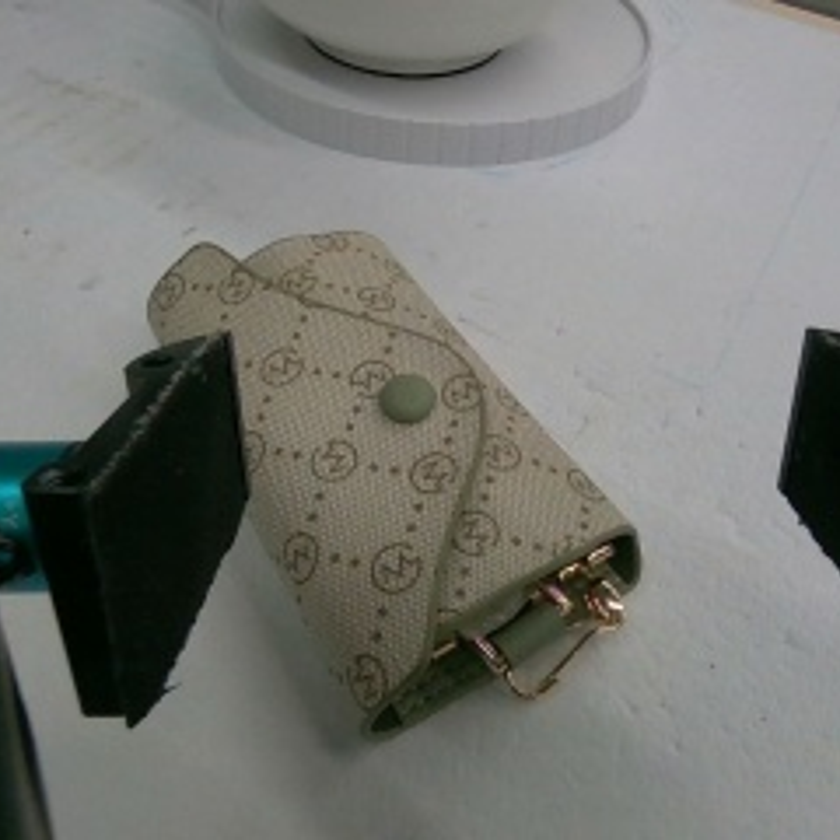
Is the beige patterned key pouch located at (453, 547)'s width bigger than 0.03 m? Yes.
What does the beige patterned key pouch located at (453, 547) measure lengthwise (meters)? 0.109 m.
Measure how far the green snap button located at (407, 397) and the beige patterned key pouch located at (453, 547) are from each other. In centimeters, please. 2.8 cm.
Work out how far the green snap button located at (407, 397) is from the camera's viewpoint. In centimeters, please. 13.5 cm.
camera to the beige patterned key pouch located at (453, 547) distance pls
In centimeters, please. 12.5 cm.
